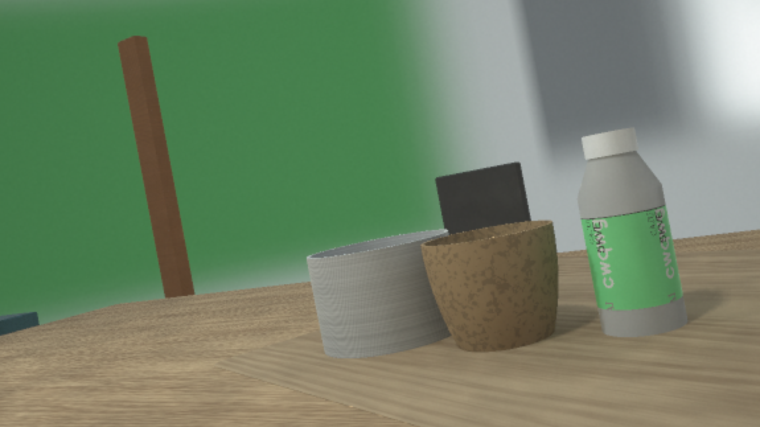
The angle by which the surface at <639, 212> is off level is 89°.
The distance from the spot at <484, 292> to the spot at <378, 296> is 8 centimeters.
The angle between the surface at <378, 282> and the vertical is 0°.
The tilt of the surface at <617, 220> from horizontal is 89°.
